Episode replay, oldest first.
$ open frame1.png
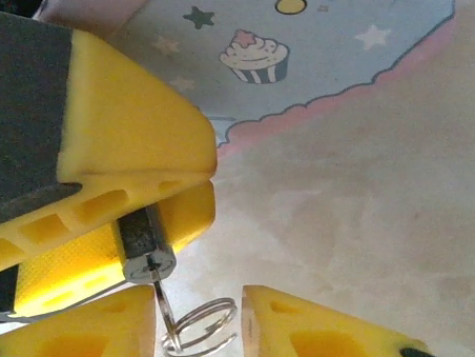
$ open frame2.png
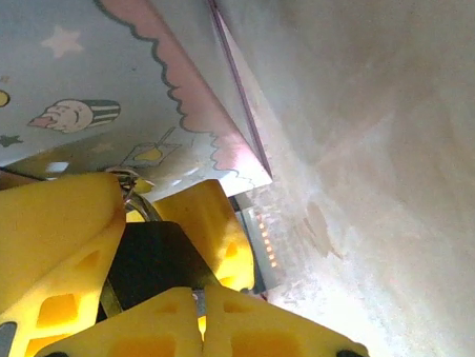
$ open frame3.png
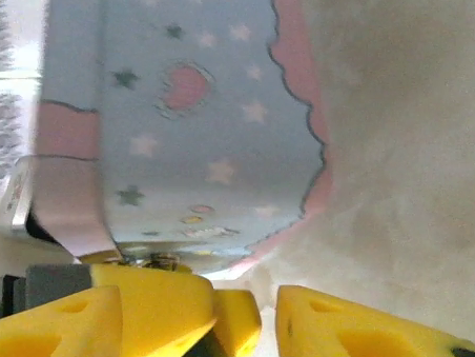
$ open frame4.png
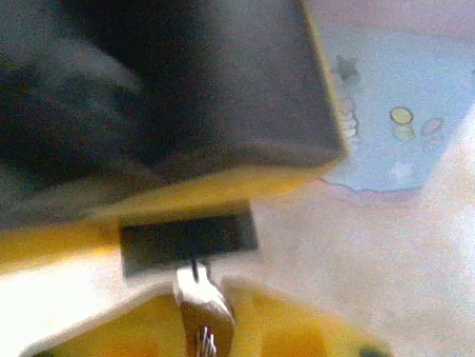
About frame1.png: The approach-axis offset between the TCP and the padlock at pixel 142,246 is 1.1 cm.
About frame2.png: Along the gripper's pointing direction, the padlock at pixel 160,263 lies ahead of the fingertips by 1.4 cm.
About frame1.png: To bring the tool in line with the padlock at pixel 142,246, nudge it left.
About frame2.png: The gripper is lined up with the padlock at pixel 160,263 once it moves 1.0 cm to the left and 0.1 cm up.
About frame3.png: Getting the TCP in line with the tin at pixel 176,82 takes 0.6 cm to the left and 4.3 cm up.
